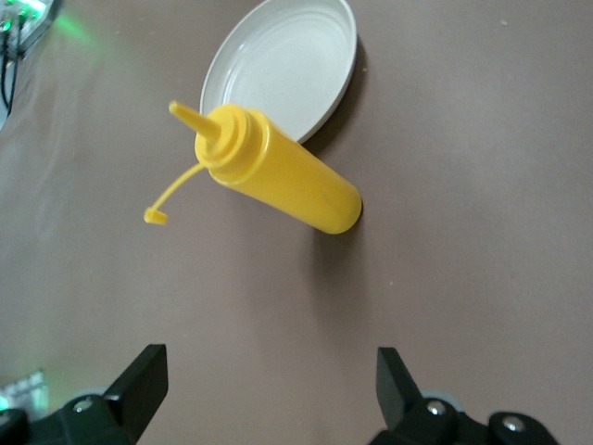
Operator: How should the TCP move, along its own three axes, to reach the yellow squeeze bottle @ (246, 153)?
Robot: Left by 1.7 cm, up by 9.3 cm, forward by 3.8 cm.
